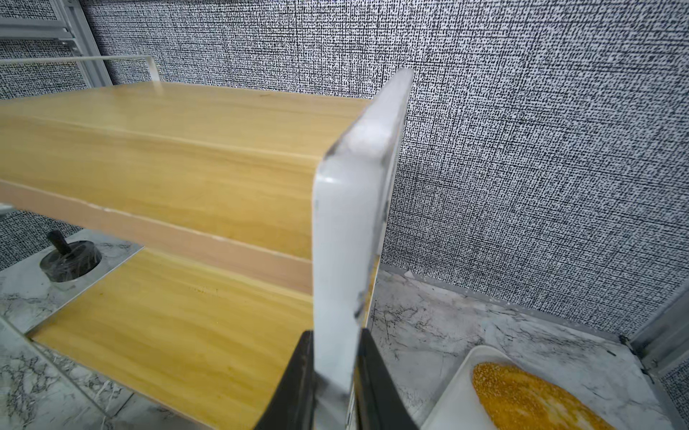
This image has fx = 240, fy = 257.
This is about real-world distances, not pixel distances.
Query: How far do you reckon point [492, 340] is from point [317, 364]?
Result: 43.9 cm
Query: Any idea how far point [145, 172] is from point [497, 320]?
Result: 51.9 cm
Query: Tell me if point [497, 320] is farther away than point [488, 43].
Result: yes
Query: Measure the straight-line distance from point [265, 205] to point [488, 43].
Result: 38.3 cm
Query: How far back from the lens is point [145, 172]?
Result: 10.3 cm
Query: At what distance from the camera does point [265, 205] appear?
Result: 8.6 cm
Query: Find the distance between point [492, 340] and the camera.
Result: 38.8 cm
